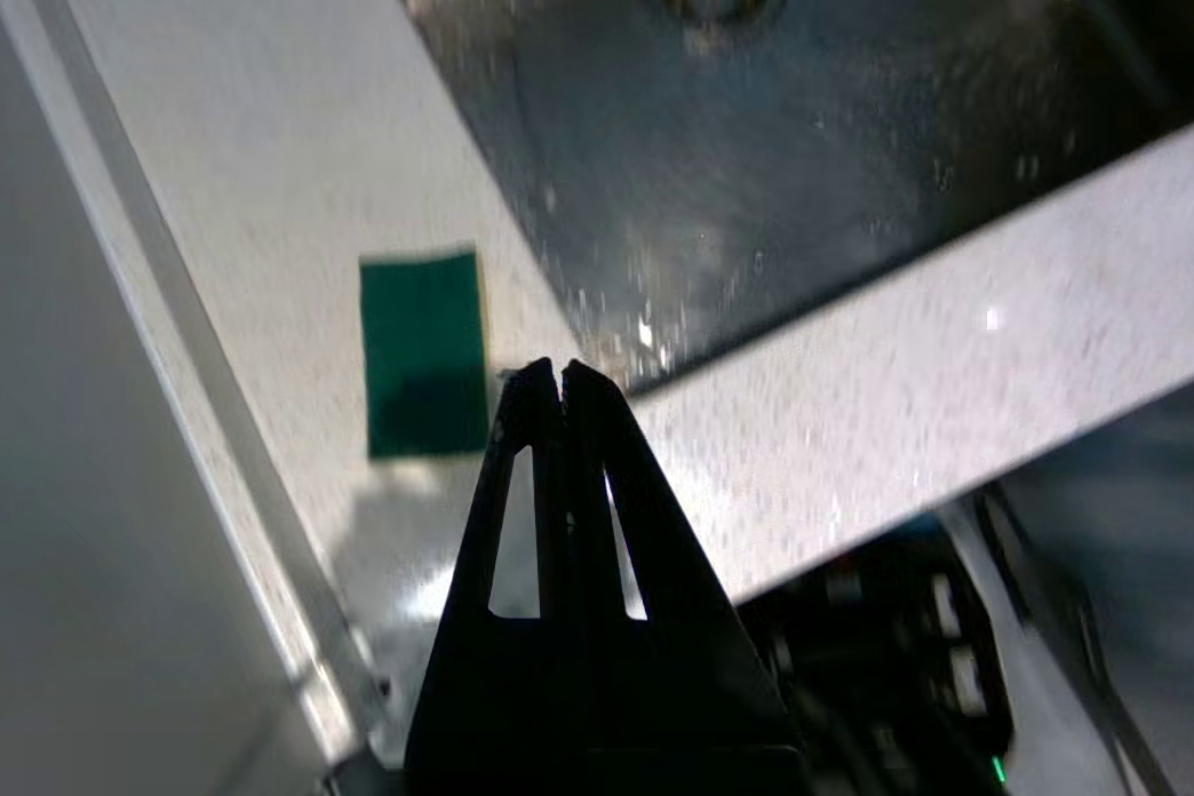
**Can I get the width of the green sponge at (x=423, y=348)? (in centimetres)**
about 5.4 centimetres

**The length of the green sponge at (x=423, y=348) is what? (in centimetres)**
about 8.7 centimetres

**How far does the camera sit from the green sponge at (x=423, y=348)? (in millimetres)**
about 328 millimetres

